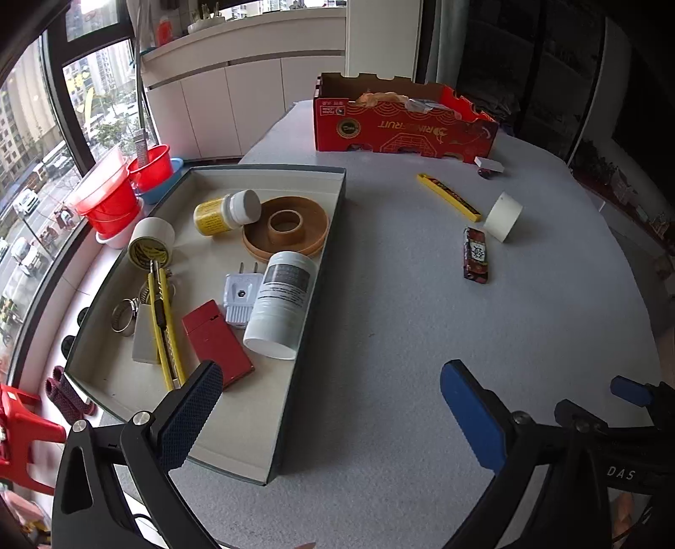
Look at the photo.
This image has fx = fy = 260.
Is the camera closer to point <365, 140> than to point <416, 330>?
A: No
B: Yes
A: No
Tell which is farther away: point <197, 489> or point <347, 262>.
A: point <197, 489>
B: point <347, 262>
B: point <347, 262>
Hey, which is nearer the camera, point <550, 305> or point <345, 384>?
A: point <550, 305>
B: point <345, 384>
B: point <345, 384>
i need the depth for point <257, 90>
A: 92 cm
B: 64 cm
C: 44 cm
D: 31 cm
A: 92 cm
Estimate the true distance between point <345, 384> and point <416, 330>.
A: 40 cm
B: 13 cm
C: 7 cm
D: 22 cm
C: 7 cm
